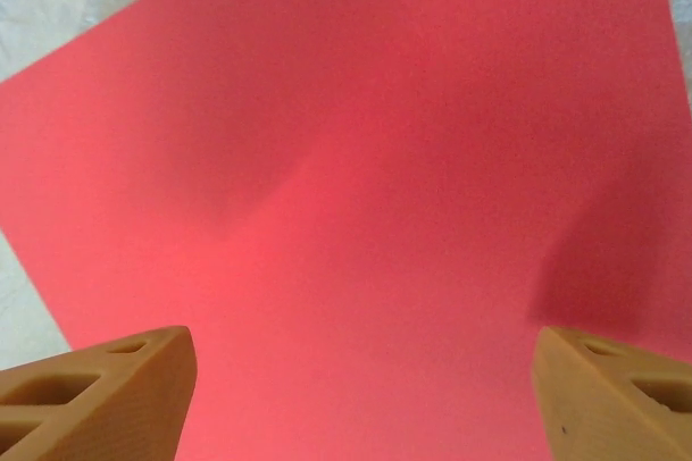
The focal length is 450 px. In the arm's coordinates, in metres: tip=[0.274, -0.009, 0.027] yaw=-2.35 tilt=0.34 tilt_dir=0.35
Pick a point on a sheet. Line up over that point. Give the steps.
Sheet: pixel (375, 177)
Spot straight below the gripper: (390, 293)
Offset right in the picture ≈ -0.004 m
Offset up in the picture ≈ 0.030 m
Picture right, in the arm's axes = (cos(yaw), sin(yaw)) = (cos(-2.35), sin(-2.35)) = (-0.703, -0.711)
Picture up, in the arm's axes = (-sin(yaw), cos(yaw)) = (0.711, -0.703)
Move = offset right × picture right + offset up × picture up = -0.004 × (-0.703, -0.711) + 0.030 × (0.711, -0.703) = (0.024, -0.018) m
Goal = tip + move = (0.274, -0.009) + (0.024, -0.018) = (0.298, -0.027) m
Distance to move = √(0.024² + (-0.018)²) = 0.030 m
Already lined up (within 0.02 m)? 0.030 ≥ 0.02, so no
